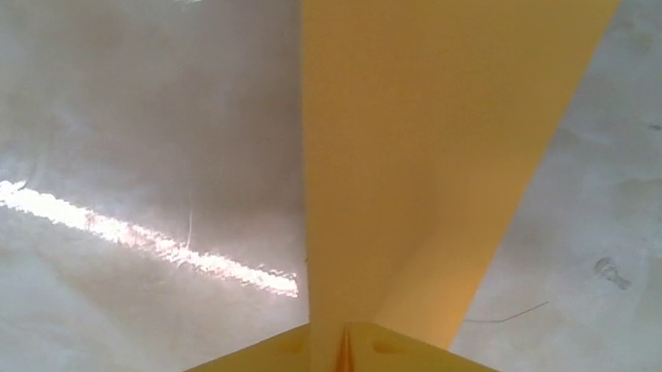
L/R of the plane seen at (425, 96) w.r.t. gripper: right
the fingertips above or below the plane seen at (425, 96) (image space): below
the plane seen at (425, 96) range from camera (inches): 4.5
